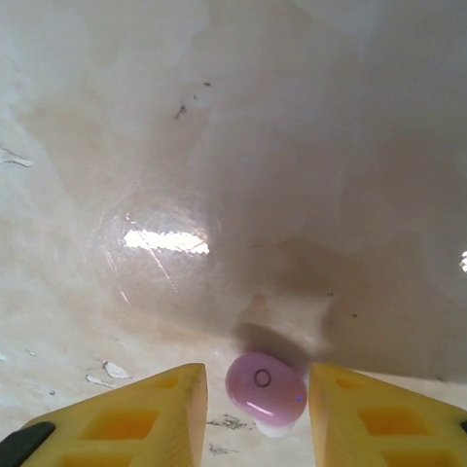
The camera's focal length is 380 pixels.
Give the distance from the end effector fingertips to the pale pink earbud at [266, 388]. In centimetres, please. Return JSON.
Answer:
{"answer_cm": 0.2}
